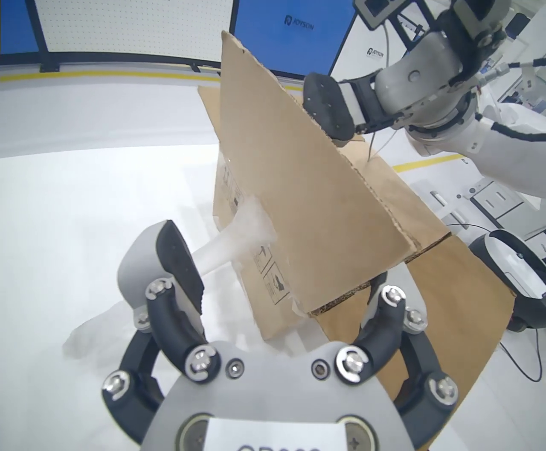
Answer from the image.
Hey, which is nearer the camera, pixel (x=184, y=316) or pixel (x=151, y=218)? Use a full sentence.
Of pixel (x=151, y=218) and pixel (x=184, y=316), the one nearer the lens is pixel (x=184, y=316).

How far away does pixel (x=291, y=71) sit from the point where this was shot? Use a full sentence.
Measured from the camera, pixel (x=291, y=71) is 88.9 inches away.

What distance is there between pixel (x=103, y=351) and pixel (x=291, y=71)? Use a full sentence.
Pixel (x=103, y=351) and pixel (x=291, y=71) sit about 110.4 inches from each other.

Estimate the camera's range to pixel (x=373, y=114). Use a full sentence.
Measured from the camera, pixel (x=373, y=114) is 6.3 inches away.

